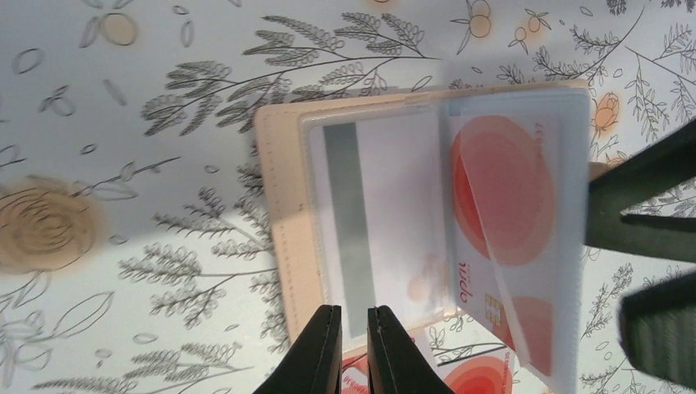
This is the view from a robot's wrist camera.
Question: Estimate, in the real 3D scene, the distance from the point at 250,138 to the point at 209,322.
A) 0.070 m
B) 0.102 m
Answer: A)

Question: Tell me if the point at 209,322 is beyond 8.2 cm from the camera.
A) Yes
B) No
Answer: A)

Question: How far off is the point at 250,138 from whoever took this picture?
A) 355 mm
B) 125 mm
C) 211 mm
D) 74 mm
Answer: B)

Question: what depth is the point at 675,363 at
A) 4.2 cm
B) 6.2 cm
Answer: B)

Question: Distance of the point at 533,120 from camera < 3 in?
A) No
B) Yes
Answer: A)

